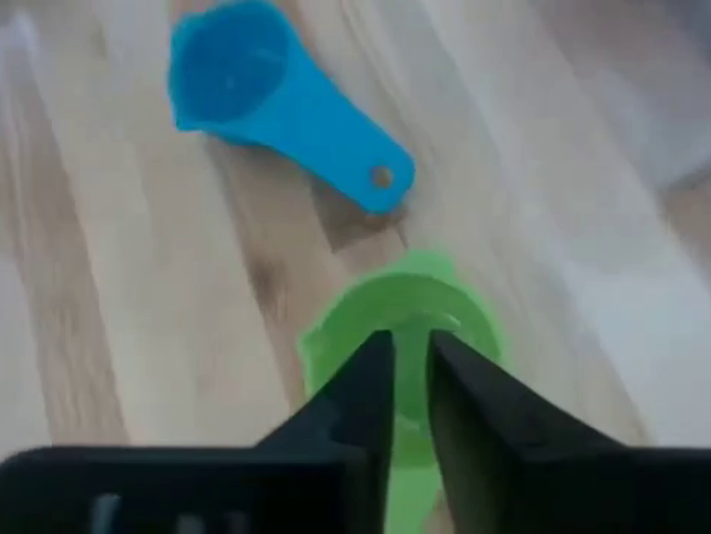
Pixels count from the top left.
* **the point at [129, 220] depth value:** 0.269 m
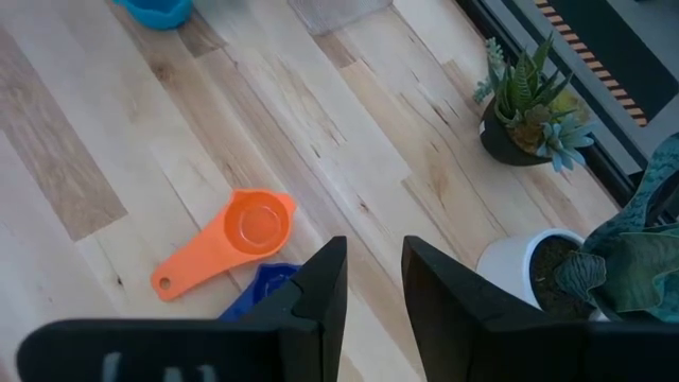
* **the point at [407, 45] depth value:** 0.440 m
